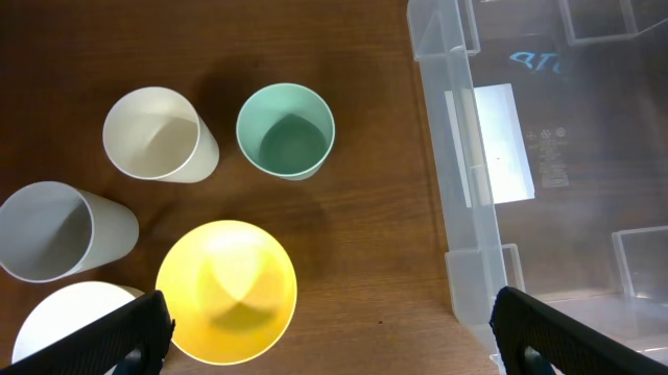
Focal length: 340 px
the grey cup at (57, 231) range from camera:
307 millimetres
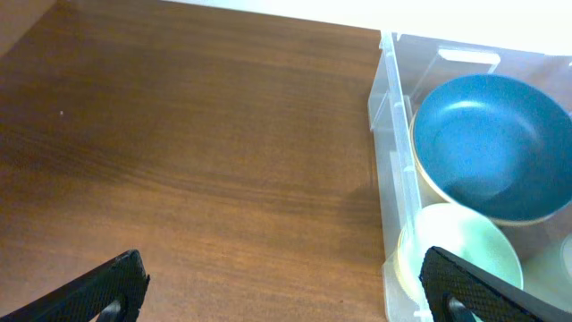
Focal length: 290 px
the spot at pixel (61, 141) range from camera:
429 millimetres
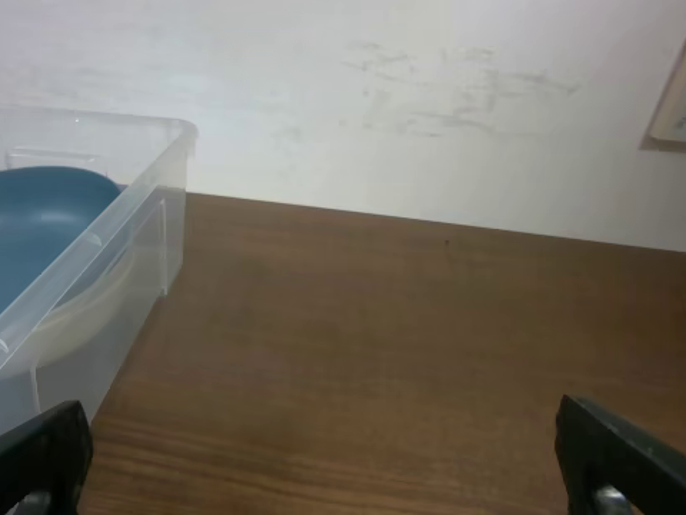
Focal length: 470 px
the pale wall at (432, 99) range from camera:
560 millimetres
